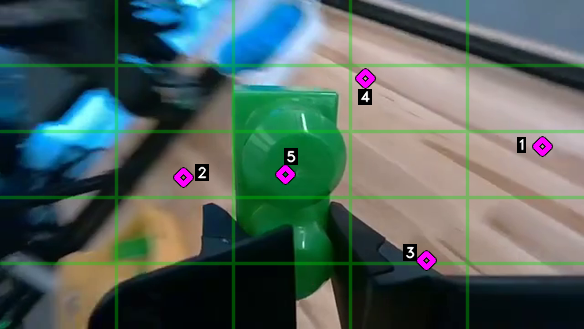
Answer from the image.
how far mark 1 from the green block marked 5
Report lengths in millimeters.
Around 370 millimetres.
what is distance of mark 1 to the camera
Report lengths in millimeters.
Around 328 millimetres.
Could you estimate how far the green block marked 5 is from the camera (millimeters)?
Around 83 millimetres.
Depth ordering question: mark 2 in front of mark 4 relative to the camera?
No.
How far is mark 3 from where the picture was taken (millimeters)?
Around 337 millimetres.
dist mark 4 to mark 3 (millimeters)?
Around 280 millimetres.
